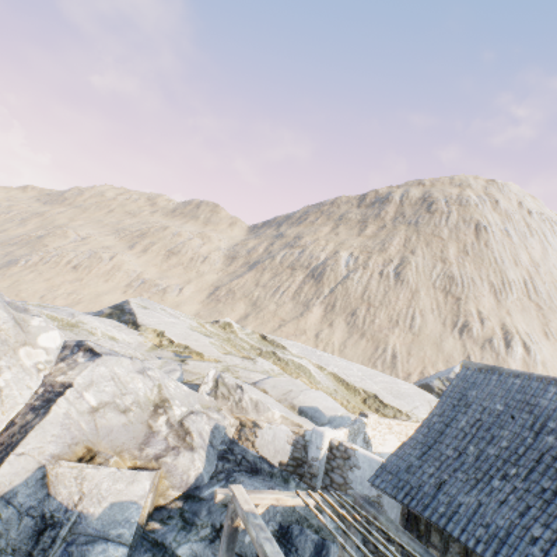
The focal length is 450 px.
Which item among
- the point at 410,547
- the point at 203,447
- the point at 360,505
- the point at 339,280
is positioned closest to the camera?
the point at 410,547

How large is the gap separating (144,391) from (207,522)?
4748mm

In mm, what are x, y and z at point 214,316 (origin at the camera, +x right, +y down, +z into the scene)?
(-9677, 6424, 69574)

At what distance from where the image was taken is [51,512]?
1013 centimetres

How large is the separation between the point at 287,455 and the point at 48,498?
7.70 metres

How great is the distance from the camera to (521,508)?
7.15 m

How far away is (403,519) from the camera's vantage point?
9.02 metres

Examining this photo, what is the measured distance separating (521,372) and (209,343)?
1737 cm

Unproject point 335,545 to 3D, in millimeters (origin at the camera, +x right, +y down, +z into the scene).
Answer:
(1466, 6917, 10889)

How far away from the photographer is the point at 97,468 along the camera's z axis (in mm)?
10970

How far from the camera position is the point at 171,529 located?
35.3 feet

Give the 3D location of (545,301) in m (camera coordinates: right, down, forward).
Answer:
(41.60, 3.95, 67.36)

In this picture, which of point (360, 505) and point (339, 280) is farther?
point (339, 280)

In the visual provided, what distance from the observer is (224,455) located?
45.5 feet

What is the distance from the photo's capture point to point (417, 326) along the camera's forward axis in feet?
204

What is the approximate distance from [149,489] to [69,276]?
75.7m

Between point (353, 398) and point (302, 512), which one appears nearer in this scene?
point (302, 512)

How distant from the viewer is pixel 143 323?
2396cm

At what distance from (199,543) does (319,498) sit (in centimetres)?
345

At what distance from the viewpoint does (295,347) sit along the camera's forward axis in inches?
1083

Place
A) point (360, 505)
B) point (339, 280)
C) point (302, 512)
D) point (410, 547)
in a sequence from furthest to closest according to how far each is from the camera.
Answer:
point (339, 280) → point (302, 512) → point (360, 505) → point (410, 547)

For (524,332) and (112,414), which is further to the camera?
(524,332)

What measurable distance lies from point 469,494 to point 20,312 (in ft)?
40.5
